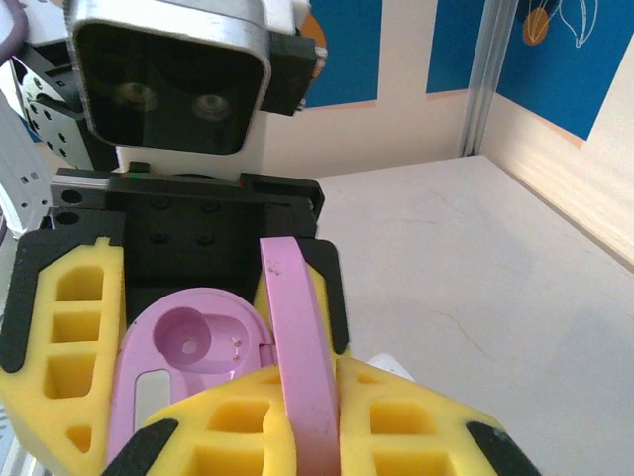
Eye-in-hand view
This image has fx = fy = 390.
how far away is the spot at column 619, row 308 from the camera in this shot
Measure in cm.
That's 51 cm.

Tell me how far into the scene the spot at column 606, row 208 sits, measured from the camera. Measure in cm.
Around 60 cm.

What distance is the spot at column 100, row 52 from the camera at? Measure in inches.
About 3 in.

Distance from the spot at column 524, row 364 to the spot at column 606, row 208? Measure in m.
About 0.33 m apart.

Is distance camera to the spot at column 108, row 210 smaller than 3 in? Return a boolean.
false

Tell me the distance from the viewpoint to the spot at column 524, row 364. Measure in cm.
The spot at column 524, row 364 sits about 45 cm away.

